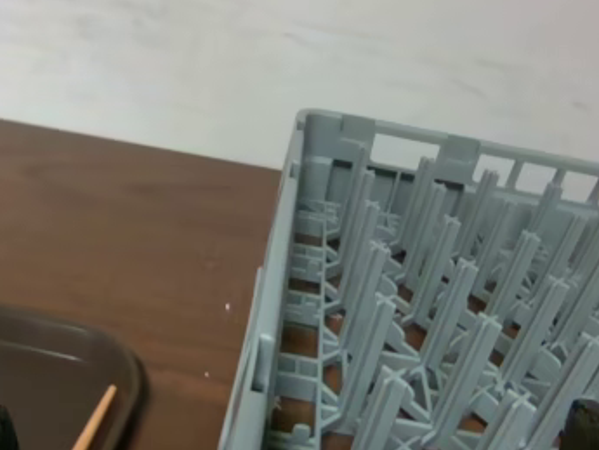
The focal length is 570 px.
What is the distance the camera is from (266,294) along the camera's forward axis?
24.6cm

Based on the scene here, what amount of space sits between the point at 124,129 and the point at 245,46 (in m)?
0.161

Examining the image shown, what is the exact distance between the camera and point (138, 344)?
0.343 m

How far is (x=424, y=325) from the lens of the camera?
403 millimetres

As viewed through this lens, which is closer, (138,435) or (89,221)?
(138,435)

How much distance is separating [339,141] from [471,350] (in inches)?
10.52

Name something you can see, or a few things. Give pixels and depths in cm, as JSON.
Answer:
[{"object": "rack", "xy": [509, 369], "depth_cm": 35.5}]

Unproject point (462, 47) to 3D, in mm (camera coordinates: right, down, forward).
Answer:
(157, -171, 558)

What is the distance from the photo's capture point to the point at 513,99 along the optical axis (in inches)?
22.75

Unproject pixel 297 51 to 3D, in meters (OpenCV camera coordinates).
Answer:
(-0.002, -0.172, 0.565)

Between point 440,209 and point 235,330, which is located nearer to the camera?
point 235,330

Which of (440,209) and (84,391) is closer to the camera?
(84,391)

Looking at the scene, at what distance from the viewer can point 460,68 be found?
1.857 ft

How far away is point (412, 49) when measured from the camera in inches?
22.06

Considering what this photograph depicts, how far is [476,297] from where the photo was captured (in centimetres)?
45.6

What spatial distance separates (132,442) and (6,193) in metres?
0.288

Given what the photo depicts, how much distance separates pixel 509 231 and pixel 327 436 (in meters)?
0.289

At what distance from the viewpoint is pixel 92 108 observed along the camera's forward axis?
598 mm
